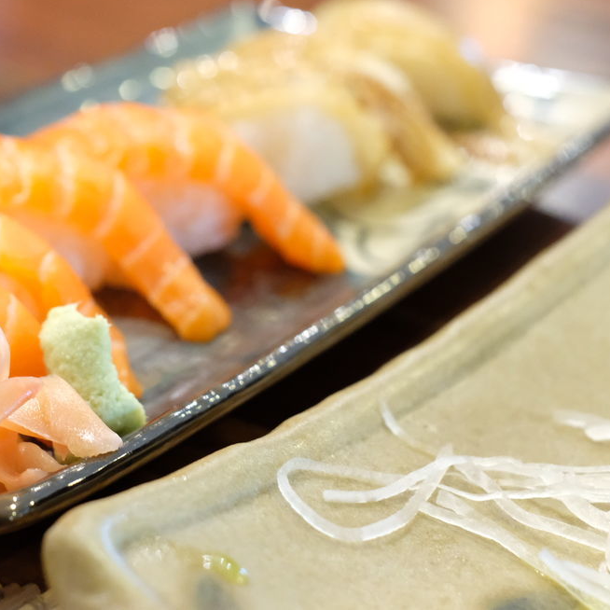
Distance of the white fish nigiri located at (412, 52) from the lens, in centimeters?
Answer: About 49.6 cm.
